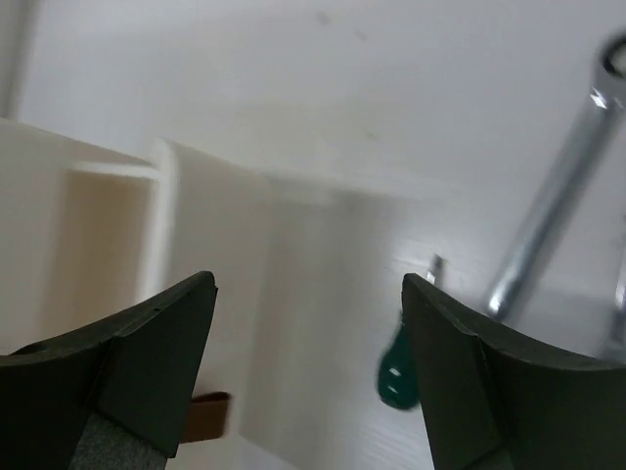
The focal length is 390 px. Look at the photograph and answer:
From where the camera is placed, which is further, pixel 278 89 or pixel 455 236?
pixel 278 89

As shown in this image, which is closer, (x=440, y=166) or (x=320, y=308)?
(x=440, y=166)

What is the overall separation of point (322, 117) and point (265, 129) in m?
0.06

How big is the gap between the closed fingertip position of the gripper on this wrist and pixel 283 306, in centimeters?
18.1

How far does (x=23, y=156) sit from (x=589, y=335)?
0.32 m

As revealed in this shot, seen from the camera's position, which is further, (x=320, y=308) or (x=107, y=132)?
(x=107, y=132)

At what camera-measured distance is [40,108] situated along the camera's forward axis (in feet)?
2.02

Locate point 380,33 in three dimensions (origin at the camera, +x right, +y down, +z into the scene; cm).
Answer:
(4.7, -15.9, 30.6)

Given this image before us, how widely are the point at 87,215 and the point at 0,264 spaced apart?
0.05 meters

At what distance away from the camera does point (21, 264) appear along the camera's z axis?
8.04 inches

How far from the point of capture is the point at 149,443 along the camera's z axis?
0.09m

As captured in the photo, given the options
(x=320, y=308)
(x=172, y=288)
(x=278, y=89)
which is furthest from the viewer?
(x=278, y=89)

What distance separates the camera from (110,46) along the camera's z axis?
1.725ft

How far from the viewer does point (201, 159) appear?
0.20 m

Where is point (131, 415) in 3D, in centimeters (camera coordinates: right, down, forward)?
(-4.3, 4.1, 8.5)

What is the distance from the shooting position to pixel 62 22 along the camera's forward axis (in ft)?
2.02

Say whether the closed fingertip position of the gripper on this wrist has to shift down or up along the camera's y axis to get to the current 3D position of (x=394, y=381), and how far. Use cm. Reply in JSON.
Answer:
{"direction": "down", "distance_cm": 7.3}

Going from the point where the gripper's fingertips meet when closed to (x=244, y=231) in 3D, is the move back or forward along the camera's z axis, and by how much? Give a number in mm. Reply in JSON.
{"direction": "forward", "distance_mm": 82}

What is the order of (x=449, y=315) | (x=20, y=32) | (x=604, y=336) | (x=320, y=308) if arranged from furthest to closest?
(x=20, y=32)
(x=320, y=308)
(x=604, y=336)
(x=449, y=315)

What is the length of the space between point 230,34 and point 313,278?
0.28 metres

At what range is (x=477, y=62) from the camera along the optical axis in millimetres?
263

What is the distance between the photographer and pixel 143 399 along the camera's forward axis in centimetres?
9.0

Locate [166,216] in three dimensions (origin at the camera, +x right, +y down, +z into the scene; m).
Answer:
(-0.072, -0.007, 0.177)

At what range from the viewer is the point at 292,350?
0.31 m

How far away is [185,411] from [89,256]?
0.522 ft

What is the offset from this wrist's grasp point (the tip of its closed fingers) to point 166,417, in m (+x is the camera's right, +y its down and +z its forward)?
(-0.037, 0.032, -0.045)

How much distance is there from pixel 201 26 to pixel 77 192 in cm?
29.0
